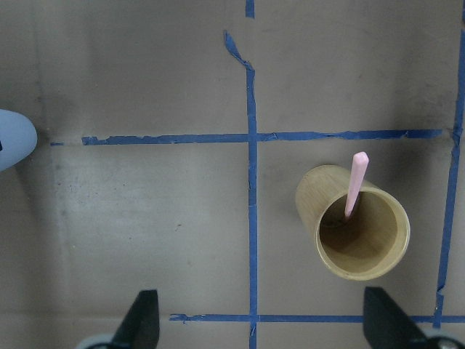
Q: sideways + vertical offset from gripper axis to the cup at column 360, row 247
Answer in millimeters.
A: Aligning the claw with the cup at column 360, row 247 in the gripper's own frame takes 114 millimeters to the right and 31 millimeters down.
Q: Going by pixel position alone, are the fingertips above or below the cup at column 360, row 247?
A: The fingertips appear below the cup at column 360, row 247 in the picture.
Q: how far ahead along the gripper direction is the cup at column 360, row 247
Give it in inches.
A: Along the gripper's pointing direction, the cup at column 360, row 247 lies ahead of the fingertips by 6.9 inches.
